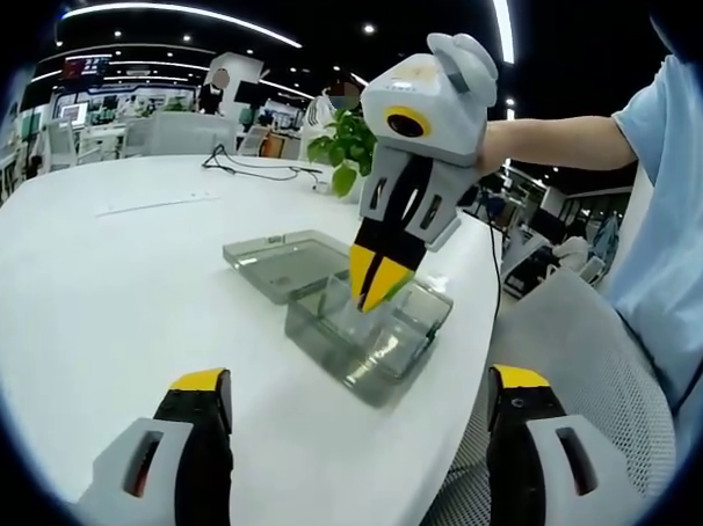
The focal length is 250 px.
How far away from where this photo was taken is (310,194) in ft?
2.29

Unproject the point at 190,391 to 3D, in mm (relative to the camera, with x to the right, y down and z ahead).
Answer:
(-61, 48, 68)

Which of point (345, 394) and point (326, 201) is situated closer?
point (345, 394)

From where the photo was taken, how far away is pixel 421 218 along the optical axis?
0.16 m

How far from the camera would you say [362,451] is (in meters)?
0.14

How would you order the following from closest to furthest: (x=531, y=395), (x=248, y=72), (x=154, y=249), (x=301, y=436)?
(x=531, y=395), (x=301, y=436), (x=154, y=249), (x=248, y=72)

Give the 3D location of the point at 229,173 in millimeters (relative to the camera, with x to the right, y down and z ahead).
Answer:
(-392, -286, 675)

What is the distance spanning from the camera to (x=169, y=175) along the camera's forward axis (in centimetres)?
51.1

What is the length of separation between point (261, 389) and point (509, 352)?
0.32 meters

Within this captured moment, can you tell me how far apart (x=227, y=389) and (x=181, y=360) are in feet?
0.32

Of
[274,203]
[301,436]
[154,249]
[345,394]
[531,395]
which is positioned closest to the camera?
[531,395]

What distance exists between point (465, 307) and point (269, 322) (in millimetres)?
313

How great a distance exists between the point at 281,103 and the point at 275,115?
1.170 ft

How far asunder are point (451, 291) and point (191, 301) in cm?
40.0

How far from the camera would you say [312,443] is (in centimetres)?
13.3

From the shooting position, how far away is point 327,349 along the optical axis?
18.6cm

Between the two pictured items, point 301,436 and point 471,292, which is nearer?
point 301,436

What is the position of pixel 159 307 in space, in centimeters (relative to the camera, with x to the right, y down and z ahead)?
(-18.6, 4.3, 18.1)

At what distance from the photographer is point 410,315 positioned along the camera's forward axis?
306 mm

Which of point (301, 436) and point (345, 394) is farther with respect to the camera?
point (345, 394)

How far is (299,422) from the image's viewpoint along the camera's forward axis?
0.477 feet

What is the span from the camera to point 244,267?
234 millimetres

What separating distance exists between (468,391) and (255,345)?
0.711 ft
